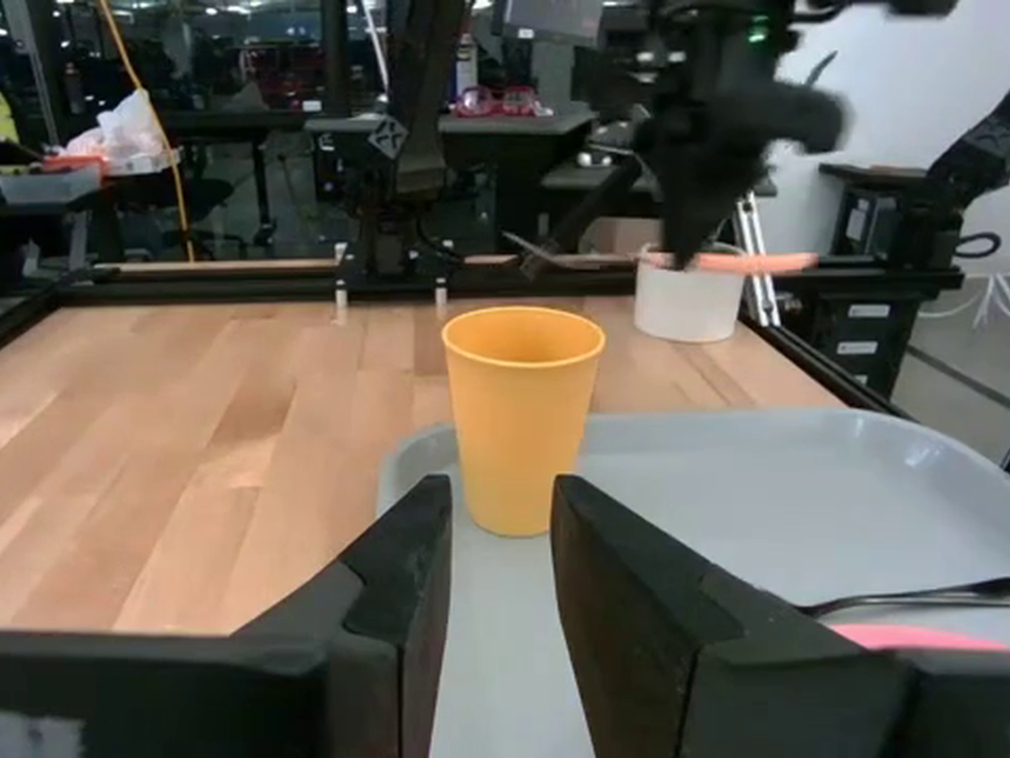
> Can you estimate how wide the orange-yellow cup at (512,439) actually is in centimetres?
6.8 cm
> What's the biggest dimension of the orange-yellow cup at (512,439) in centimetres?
12.8 cm
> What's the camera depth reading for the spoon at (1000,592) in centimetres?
33.9 cm
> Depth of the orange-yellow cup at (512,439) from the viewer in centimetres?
35.0 cm
